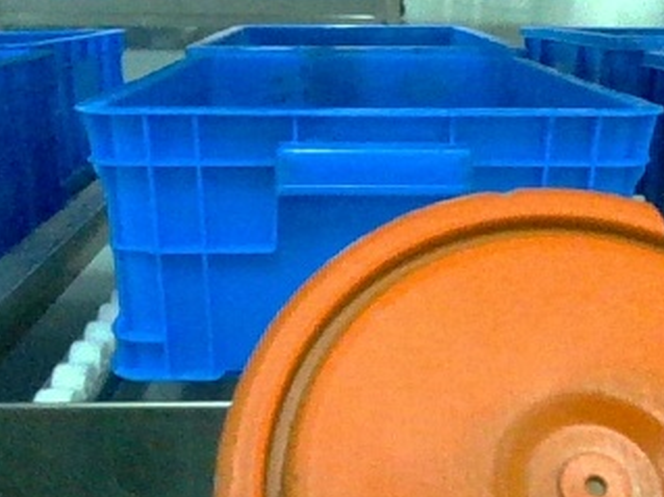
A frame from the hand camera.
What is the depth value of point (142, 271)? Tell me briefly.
The distance between the lens and point (142, 271) is 47.7 cm.
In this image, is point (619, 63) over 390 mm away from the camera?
Yes
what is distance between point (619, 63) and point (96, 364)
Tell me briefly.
The real-world distance between point (619, 63) and point (96, 364) is approximately 63.9 cm.
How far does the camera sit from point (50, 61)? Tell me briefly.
Looking through the camera, point (50, 61) is about 87.3 cm away.
